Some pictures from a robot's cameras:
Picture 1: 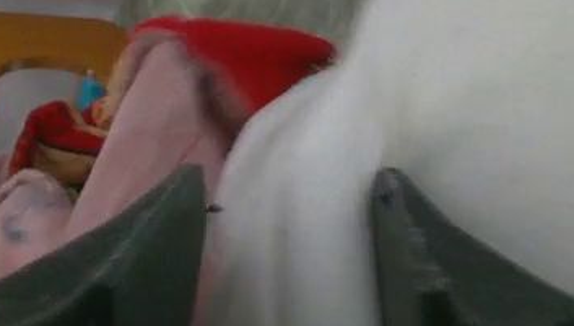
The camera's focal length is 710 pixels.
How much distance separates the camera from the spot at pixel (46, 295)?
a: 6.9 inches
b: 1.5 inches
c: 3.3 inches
c: 3.3 inches
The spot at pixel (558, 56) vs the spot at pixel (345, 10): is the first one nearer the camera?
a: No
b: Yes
b: Yes
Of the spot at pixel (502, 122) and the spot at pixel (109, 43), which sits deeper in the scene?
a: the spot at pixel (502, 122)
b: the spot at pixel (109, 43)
b: the spot at pixel (109, 43)
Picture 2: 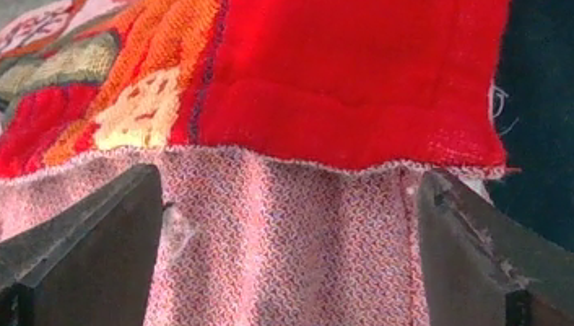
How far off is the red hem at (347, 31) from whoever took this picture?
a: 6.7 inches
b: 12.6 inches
a: 6.7 inches
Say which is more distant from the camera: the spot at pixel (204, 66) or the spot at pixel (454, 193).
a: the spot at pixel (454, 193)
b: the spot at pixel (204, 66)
b: the spot at pixel (204, 66)
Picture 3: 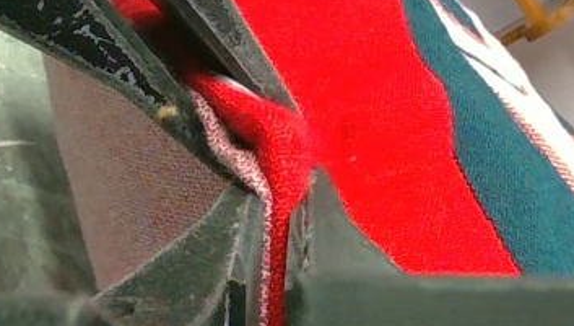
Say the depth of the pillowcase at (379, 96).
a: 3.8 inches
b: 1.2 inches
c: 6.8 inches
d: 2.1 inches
c: 6.8 inches
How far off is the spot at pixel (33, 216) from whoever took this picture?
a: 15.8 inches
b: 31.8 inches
a: 15.8 inches
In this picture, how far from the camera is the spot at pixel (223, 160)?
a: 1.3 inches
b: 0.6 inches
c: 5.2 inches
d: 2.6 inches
c: 5.2 inches
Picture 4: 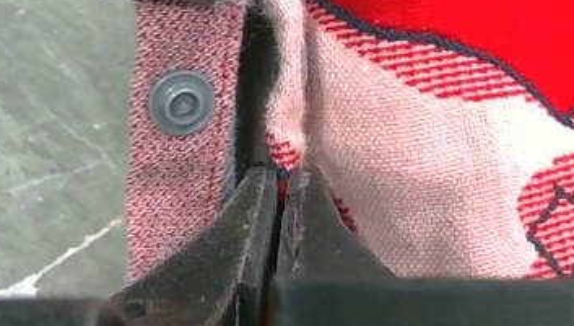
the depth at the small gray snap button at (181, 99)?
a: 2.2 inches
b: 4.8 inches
b: 4.8 inches
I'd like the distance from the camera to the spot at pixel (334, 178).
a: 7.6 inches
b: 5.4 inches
b: 5.4 inches
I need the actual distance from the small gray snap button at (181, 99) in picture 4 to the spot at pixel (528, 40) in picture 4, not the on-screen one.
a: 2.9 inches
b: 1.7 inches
a: 2.9 inches
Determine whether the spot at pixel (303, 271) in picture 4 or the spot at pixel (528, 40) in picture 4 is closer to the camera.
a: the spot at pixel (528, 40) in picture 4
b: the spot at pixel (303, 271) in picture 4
b: the spot at pixel (303, 271) in picture 4
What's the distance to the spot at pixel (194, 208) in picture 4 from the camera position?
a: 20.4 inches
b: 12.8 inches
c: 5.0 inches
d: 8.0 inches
c: 5.0 inches
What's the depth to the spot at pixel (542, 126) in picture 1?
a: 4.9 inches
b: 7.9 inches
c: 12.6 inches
b: 7.9 inches
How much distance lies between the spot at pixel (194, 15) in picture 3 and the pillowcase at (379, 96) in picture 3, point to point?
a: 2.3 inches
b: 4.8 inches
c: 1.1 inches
a: 2.3 inches
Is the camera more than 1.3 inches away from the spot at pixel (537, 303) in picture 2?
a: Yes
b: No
a: Yes
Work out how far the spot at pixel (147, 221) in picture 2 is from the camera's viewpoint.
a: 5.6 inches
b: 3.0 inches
a: 5.6 inches
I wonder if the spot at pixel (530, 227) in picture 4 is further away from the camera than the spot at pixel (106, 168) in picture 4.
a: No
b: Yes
a: No
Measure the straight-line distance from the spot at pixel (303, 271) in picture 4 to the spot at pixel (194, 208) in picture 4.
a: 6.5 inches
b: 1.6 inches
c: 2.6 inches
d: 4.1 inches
b: 1.6 inches
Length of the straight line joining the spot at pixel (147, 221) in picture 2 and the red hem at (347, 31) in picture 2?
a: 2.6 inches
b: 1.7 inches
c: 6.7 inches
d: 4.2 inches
a: 2.6 inches
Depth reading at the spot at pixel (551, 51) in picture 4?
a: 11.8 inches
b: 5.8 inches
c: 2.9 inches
b: 5.8 inches
